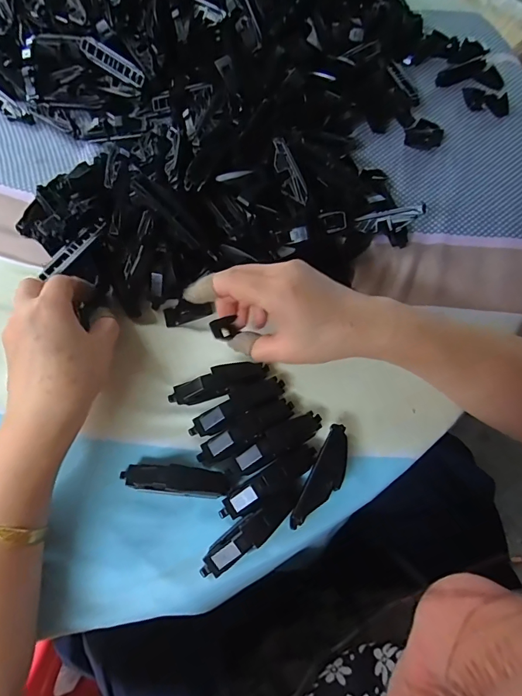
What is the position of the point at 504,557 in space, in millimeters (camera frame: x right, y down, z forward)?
(241, 207, 412)

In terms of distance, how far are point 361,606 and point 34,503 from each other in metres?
0.32

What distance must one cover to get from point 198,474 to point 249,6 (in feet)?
1.55

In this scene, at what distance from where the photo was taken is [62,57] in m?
0.48

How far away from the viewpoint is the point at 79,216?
0.36 m

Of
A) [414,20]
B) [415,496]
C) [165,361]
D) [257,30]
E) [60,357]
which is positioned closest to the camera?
[60,357]

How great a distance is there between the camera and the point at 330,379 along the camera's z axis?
1.126 feet

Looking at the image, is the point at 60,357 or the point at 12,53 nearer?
the point at 60,357

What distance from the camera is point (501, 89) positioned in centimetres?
52.4

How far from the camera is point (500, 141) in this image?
1.596 ft

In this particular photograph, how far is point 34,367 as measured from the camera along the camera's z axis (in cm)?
26.6

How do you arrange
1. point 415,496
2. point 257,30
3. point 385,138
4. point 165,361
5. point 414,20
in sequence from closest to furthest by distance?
point 165,361
point 415,496
point 257,30
point 385,138
point 414,20

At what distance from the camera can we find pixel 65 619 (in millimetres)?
271

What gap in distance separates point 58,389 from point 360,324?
0.670 ft

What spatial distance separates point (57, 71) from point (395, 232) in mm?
430

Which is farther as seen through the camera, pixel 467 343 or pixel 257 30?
pixel 257 30

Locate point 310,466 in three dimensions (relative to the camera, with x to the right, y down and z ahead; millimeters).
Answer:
(37, 89, 315)

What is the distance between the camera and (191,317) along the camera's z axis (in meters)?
0.37

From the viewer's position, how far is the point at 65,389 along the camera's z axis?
10.60 inches

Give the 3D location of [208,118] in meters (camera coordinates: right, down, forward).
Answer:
(-0.048, -0.212, 0.385)

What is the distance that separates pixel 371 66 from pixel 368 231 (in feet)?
0.82

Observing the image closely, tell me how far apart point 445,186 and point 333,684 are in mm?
471

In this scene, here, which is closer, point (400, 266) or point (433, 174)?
point (400, 266)
